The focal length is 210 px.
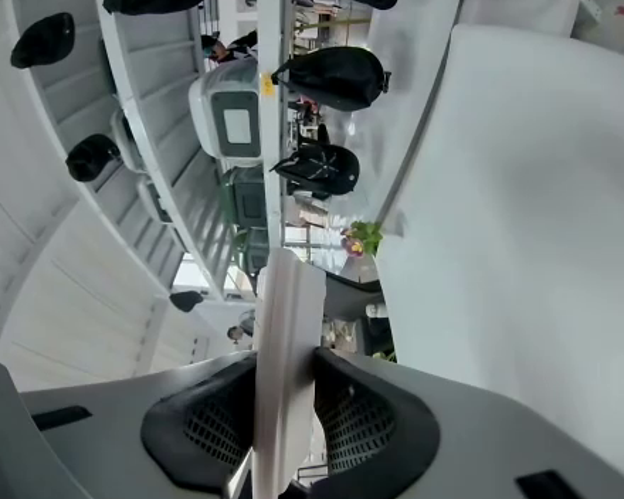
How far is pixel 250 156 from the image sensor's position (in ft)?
2.349

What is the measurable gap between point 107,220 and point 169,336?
2724 mm

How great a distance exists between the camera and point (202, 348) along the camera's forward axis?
3.711m

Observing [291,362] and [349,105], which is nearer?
[291,362]

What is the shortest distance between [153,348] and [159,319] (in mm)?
409

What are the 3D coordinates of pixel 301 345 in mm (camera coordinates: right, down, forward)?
(-4, 45, 96)

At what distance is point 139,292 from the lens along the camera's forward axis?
7.472ft

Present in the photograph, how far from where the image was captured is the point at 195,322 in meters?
3.656

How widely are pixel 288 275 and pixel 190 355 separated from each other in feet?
14.884

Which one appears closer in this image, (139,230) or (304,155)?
(304,155)

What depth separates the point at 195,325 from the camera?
3641 millimetres

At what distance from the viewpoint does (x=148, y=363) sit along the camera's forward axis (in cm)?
213.2

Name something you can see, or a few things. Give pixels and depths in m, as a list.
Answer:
- calculator [291, 298]: 0.094 m

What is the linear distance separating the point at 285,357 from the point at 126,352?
10.421ft

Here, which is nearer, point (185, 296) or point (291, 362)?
point (291, 362)

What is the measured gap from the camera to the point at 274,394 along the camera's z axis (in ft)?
0.272

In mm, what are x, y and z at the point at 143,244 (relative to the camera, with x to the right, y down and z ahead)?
(-1160, -32, 1226)

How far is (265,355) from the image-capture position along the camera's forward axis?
88mm
